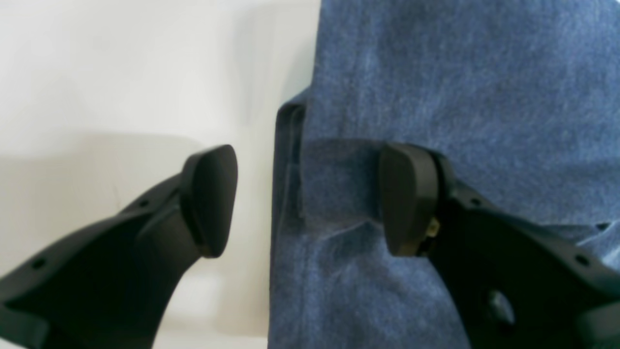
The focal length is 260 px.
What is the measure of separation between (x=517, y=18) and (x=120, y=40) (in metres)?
0.176

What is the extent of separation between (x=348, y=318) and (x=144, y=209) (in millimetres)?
99

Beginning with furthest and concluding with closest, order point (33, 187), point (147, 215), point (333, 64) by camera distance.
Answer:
point (33, 187), point (333, 64), point (147, 215)

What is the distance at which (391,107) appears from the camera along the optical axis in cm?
10.6

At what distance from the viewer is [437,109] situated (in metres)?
0.110

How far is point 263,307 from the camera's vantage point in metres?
0.154

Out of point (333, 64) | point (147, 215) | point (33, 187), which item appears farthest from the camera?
point (33, 187)

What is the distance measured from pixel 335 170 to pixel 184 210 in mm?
57

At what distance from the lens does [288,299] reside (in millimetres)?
117

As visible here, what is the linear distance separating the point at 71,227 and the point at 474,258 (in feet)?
0.617

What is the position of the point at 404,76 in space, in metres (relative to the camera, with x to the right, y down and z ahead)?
(0.036, -0.041, 0.105)

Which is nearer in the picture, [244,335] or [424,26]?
[424,26]

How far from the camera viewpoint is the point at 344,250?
0.121 m

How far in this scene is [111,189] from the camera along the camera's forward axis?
139 mm

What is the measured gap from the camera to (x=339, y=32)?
0.097 meters

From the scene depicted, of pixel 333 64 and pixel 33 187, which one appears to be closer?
pixel 333 64

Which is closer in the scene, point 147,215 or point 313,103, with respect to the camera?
point 147,215

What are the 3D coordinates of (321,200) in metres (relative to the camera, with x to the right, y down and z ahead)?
(0.003, 0.009, 0.108)

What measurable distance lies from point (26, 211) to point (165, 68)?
0.111m

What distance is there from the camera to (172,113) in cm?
13.1

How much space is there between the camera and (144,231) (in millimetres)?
65

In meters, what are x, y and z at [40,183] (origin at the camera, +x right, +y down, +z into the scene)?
(-0.147, 0.003, 0.139)

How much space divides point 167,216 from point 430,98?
10.4 centimetres
